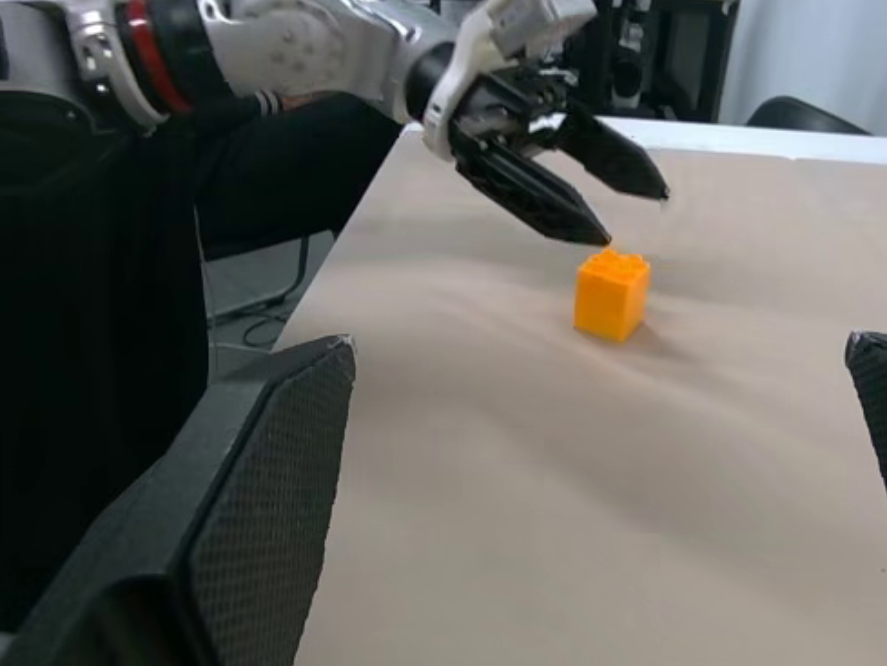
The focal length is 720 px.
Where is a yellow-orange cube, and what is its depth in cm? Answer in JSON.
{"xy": [610, 282], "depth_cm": 36.8}
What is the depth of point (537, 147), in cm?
37.6
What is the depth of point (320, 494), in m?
0.09
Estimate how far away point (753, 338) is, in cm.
39.3
